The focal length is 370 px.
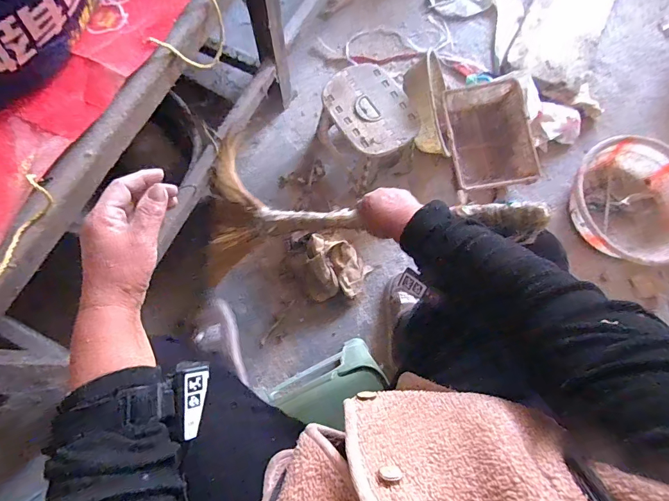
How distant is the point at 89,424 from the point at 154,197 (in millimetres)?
202

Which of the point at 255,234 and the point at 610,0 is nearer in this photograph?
the point at 255,234

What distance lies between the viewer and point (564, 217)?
3.789ft

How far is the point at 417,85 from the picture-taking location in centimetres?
98.8

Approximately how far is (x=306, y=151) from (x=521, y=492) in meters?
1.06

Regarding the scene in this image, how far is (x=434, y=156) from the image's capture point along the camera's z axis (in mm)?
1137

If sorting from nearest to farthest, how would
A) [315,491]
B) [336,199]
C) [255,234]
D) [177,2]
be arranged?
[315,491] → [177,2] → [255,234] → [336,199]

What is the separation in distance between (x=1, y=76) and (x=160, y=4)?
265 mm

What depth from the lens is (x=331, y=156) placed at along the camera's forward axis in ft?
3.66

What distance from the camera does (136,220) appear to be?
0.34m

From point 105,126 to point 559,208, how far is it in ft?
3.90

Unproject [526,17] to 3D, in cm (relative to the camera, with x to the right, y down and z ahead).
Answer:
(73.5, -88.6, 145.9)

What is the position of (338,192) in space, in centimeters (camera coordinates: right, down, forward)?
(1.2, -17.1, 111.0)

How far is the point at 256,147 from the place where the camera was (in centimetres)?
116.4

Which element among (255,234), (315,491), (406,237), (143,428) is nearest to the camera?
(315,491)

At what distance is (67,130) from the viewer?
0.55 m

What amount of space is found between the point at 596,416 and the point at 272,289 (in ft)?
2.62

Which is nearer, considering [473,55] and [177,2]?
[177,2]

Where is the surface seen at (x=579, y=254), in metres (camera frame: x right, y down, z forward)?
(0.753, 0.014, 1.133)

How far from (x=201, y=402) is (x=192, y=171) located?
0.67 meters

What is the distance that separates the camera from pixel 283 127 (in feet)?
3.91

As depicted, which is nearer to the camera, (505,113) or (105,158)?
(105,158)

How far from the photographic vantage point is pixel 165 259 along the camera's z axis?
0.87 m
